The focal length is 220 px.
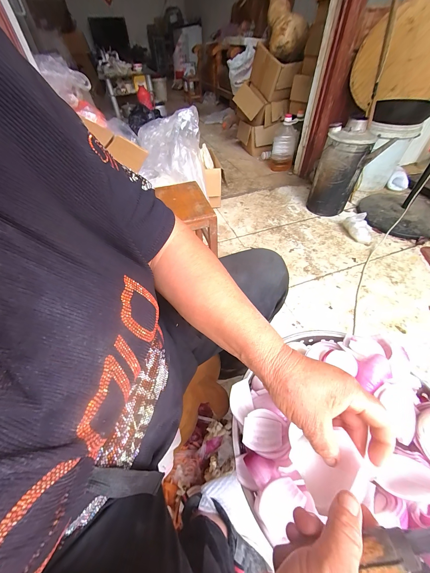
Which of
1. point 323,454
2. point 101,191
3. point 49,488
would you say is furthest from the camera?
point 323,454

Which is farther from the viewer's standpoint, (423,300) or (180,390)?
(423,300)

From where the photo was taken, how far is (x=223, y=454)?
1.763ft

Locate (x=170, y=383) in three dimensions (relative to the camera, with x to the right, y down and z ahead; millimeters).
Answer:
(-65, 143, 331)

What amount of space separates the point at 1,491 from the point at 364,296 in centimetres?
109.0

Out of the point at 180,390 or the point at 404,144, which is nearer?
the point at 180,390

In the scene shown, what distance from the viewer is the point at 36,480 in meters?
0.134

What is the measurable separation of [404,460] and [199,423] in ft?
1.503

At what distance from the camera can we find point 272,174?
1664 mm

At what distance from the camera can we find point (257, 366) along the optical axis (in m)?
0.234

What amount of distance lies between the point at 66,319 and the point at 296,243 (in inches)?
45.58

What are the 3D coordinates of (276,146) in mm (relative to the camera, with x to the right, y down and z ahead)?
(465, -1058, 1686)

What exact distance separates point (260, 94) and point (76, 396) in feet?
7.231

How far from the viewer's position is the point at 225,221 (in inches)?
50.83

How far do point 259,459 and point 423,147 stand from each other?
2.350 m

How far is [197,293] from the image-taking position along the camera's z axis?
257mm

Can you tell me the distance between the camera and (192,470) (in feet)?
1.864

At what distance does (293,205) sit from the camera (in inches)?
54.25

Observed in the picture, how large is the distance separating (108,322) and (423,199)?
1813 millimetres

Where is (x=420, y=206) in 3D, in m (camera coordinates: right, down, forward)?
(1.149, -0.446, 1.254)

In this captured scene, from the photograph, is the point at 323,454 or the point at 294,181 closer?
the point at 323,454

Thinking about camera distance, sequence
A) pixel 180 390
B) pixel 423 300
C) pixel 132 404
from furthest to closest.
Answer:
pixel 423 300
pixel 180 390
pixel 132 404

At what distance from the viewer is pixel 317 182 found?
1.214 meters
